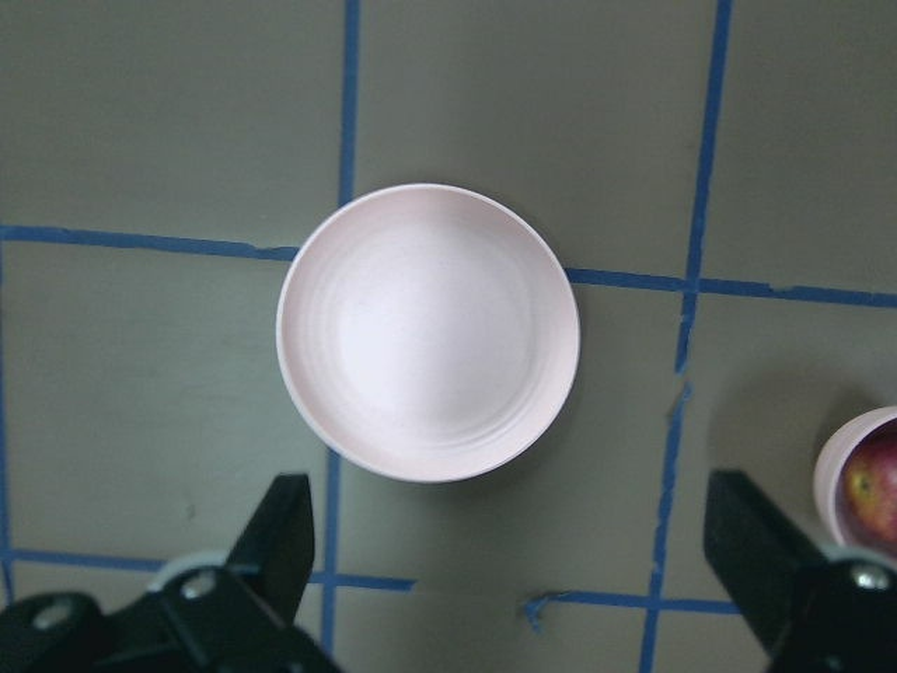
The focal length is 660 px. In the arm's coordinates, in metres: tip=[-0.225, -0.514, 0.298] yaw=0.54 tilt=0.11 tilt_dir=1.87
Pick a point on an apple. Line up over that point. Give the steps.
Apple: at (871, 470)
Going straight down, the gripper lands at: (476, 346)
Gap right in the picture: about 0.255 m
Gap up in the picture: about -0.082 m
Picture right, in the arm's axes = (cos(yaw), sin(yaw)) = (cos(0.54), sin(0.54)) = (0.858, 0.514)
Picture up, in the arm's axes = (-sin(yaw), cos(yaw)) = (-0.514, 0.858)
Move = gap right * picture right + gap up * picture up = 0.255 * (0.858, 0.514) + (-0.082) * (-0.514, 0.858) = (0.261, 0.061) m
Goal = tip + move = (-0.225, -0.514) + (0.261, 0.061) = (0.036, -0.453) m
Length of the move = sqrt(0.261^2 + 0.061^2) = 0.268 m
Lined up before moving (within 0.02 m)? 0.268 >= 0.02, so no
